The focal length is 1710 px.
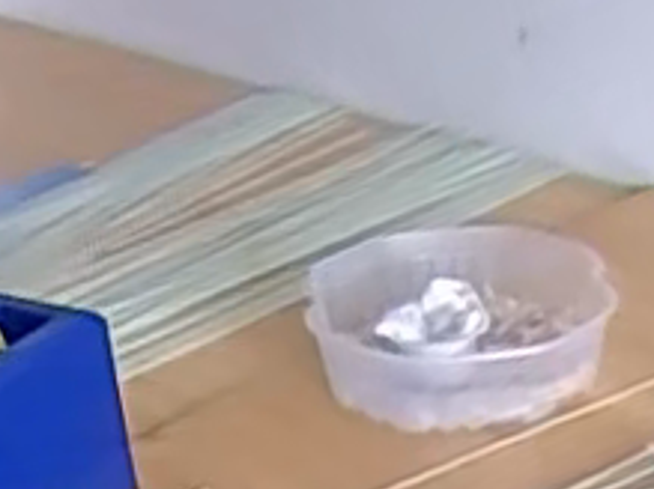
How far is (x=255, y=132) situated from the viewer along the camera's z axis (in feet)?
4.05

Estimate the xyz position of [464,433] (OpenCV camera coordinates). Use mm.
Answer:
(66, 91, 818)

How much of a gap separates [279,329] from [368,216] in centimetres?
17.9

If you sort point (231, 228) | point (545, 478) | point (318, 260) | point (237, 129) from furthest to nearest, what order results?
point (237, 129) > point (231, 228) > point (318, 260) > point (545, 478)

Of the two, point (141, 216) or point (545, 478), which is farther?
point (141, 216)

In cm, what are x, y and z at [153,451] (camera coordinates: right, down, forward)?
(-8.4, 10.1, 84.3)

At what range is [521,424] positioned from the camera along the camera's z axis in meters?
0.82

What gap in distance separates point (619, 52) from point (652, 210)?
18.7cm

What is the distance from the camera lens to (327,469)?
31.59 inches

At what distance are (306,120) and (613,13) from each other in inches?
9.30

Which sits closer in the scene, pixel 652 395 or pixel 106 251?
pixel 652 395

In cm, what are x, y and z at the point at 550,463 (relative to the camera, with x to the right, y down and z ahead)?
(10.3, 10.1, 78.1)

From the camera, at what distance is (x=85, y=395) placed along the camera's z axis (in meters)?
0.74

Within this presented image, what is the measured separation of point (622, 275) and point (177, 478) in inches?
10.70

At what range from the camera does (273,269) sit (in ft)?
3.31

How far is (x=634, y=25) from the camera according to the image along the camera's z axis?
1.17m

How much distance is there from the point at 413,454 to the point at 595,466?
3.53 inches

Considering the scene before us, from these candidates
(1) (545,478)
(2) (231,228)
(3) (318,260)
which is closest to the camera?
(1) (545,478)

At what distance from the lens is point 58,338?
2.441 ft

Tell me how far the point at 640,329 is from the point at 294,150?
0.40 m

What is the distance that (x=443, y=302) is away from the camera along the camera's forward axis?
0.87 meters

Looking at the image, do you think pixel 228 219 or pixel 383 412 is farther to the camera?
pixel 228 219

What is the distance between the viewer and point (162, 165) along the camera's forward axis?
120.8 cm
